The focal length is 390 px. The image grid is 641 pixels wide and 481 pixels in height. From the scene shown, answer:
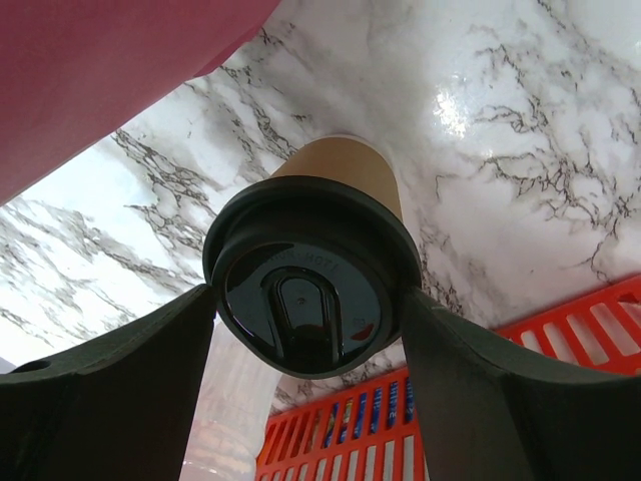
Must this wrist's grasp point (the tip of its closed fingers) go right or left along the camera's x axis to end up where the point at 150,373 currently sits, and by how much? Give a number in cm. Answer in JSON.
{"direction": "left", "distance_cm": 3.5}

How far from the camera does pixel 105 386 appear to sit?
0.07 meters

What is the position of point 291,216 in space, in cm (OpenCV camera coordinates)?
(-1.0, -0.9, 12.9)

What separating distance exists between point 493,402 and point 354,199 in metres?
0.08

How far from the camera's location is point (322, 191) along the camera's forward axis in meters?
0.13

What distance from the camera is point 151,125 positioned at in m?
0.23

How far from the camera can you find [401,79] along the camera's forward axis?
0.639ft

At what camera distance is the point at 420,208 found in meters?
0.23

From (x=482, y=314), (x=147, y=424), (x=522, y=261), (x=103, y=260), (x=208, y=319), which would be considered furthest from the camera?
(x=103, y=260)

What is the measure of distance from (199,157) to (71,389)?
191 millimetres

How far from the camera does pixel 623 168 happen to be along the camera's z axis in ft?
0.67

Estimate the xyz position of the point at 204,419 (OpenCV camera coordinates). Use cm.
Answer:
(-7.4, 10.8, 24.2)

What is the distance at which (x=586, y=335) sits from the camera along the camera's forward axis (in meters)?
0.22

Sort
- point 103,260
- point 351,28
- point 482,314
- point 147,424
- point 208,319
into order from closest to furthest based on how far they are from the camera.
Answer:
point 147,424
point 208,319
point 351,28
point 482,314
point 103,260

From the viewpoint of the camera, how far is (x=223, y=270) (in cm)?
13.9

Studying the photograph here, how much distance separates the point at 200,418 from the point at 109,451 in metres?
0.18

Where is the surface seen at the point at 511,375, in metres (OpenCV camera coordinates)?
(0.032, 0.022, 0.066)

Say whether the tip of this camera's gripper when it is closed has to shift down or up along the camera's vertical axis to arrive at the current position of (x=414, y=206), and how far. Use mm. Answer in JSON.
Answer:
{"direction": "up", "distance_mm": 42}

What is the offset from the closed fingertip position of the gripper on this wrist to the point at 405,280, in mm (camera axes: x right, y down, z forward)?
(36, -6, -6)

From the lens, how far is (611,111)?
7.45 inches

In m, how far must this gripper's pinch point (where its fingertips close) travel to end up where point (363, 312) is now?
0.02

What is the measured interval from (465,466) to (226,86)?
0.657 feet

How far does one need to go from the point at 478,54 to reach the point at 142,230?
235mm

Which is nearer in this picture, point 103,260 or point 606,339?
point 606,339

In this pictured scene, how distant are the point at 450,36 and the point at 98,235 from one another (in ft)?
0.86

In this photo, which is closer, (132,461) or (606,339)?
(132,461)

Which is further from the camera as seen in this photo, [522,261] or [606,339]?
[522,261]
